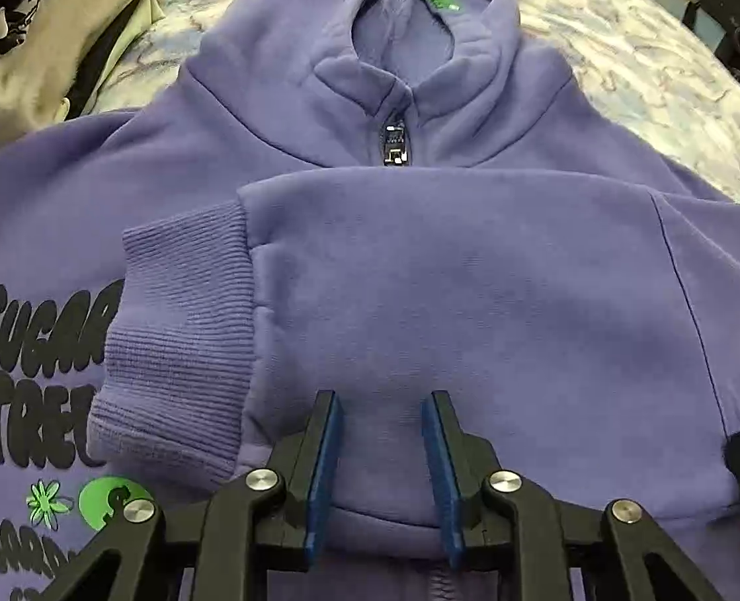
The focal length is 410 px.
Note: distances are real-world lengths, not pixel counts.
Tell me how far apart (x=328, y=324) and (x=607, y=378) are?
97mm

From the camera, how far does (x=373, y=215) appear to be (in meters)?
0.138

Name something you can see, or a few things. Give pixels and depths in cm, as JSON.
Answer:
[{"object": "purple zip hoodie", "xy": [444, 278], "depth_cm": 13.2}, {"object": "ribbed cuff", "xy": [180, 344], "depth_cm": 10.8}]

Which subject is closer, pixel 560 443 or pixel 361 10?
pixel 560 443

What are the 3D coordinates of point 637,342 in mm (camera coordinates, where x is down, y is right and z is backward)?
(16, 101, -130)

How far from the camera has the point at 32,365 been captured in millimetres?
110

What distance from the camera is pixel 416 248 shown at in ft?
0.443

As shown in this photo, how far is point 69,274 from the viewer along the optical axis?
128mm

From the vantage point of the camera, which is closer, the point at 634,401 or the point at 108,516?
the point at 108,516

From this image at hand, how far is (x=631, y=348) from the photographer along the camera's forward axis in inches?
5.07

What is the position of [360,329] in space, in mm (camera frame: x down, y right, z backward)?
(9, -3, -124)

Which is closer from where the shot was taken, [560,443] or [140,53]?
[560,443]

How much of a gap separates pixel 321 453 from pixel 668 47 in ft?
1.836

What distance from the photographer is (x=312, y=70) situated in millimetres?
179

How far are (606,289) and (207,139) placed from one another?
178mm

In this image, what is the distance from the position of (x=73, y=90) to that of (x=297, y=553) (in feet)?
0.912

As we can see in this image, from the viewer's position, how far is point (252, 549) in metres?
0.059

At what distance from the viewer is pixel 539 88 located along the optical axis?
18.5 cm
